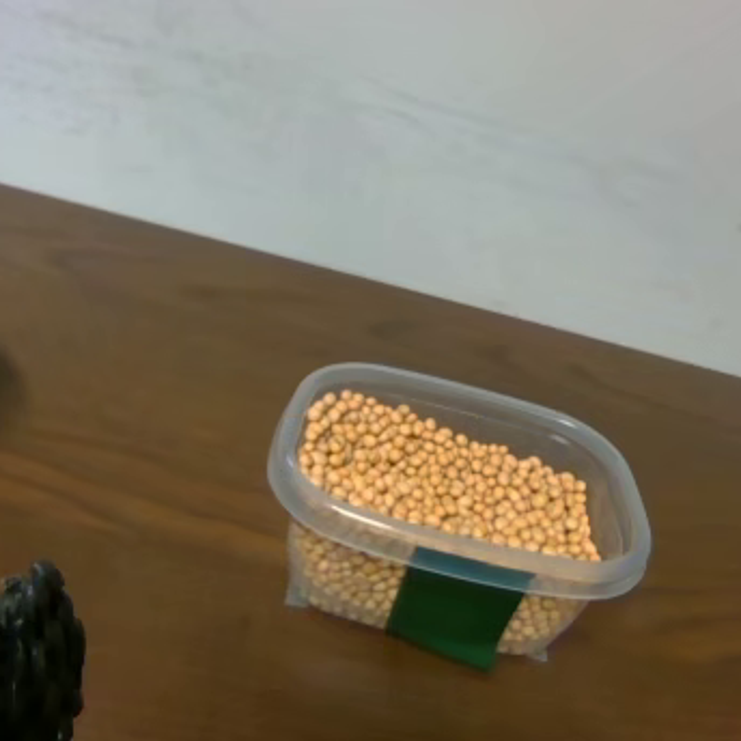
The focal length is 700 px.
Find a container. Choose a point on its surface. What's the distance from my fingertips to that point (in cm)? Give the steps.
Where the fingertips would meet: pixel (409, 641), depth ≈ 9.5 cm
Container: pixel (347, 535), depth ≈ 25.1 cm
Forward = object depth − fingertip depth = 25.1 − 9.5 = 15.6 cm
Right of the fingertips ≈ -2.3 cm
Down from the fingertips ≈ 1.9 cm
Total distance = √(forward² + right² + down²) = √(15.6² + (-2.3)² + 1.9²) = 15.9 cm
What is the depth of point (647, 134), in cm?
55.9
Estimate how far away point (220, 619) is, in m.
0.284
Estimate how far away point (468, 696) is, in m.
0.281
